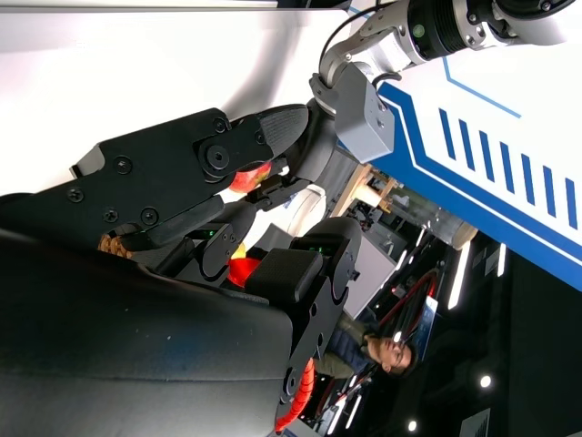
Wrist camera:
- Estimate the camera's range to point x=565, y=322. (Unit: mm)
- 3433 mm.
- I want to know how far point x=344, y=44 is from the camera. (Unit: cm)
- 36.4 cm.
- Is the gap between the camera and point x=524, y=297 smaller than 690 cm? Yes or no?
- Yes.
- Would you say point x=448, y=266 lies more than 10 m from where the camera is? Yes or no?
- No.
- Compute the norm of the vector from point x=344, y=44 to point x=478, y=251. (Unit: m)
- 5.694 m.
